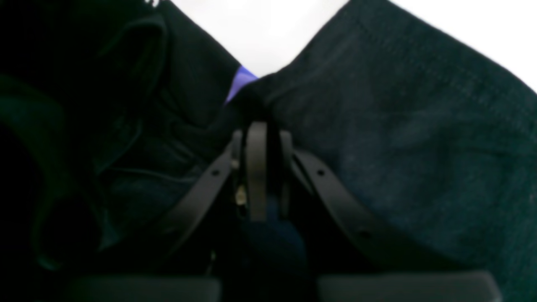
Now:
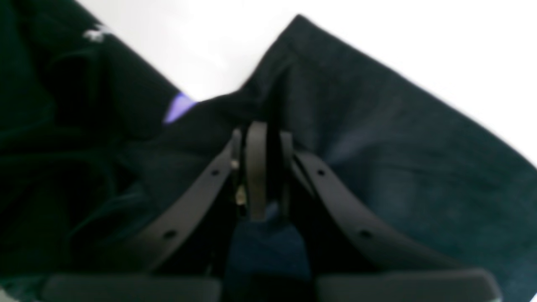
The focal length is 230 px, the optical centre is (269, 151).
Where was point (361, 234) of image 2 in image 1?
on the gripper
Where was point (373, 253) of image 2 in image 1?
on the gripper
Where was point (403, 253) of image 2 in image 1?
on the gripper
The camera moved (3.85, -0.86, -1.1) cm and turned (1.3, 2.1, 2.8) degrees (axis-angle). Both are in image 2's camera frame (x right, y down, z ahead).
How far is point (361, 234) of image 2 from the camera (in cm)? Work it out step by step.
In image 1: it moves with the camera, so can't triangulate
Depth ~ 5.7 cm
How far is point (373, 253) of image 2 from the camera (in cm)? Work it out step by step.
In image 1: it moves with the camera, so can't triangulate
Depth ~ 5.1 cm
